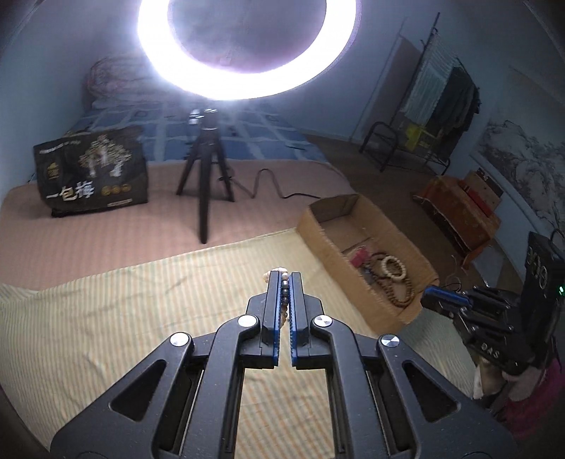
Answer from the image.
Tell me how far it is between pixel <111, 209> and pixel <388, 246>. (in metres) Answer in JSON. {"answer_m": 0.552}
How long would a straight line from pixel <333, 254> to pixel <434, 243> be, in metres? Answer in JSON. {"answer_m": 1.287}
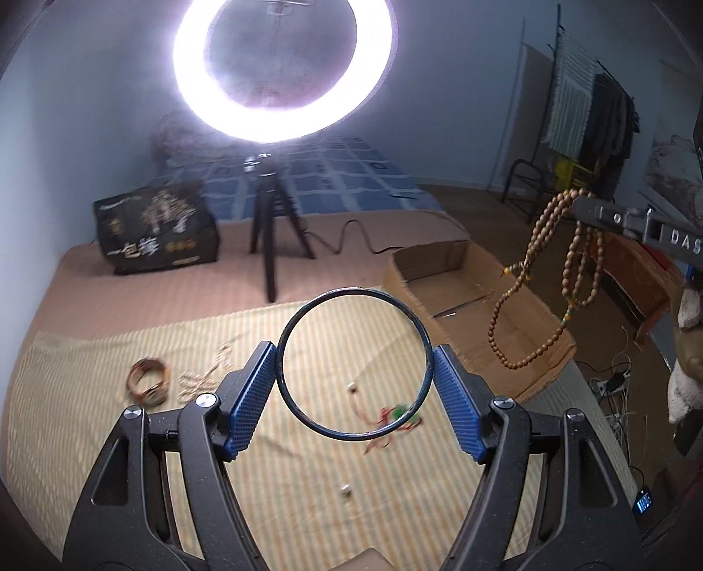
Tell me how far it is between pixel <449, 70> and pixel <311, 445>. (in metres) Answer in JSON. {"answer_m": 1.961}
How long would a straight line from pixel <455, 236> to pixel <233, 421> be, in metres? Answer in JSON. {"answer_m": 0.593}
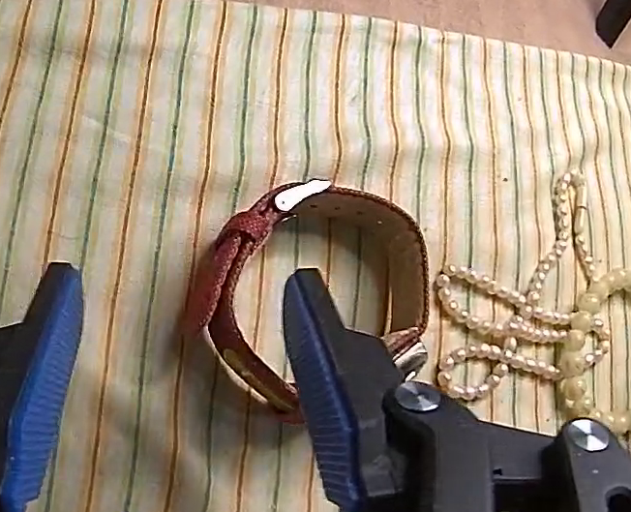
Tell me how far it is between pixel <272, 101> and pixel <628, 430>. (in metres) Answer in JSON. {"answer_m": 0.169}
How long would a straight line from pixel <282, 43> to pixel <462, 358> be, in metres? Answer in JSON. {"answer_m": 0.107}
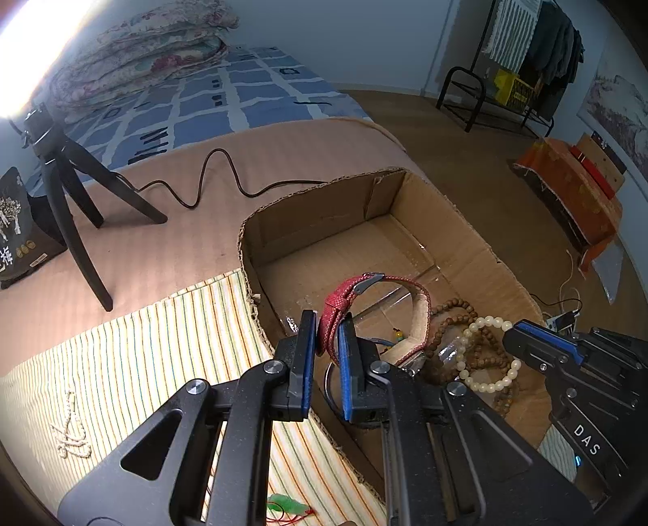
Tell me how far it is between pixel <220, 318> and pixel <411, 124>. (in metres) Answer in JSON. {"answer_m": 1.358}
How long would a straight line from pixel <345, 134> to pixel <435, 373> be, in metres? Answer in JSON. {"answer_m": 0.351}
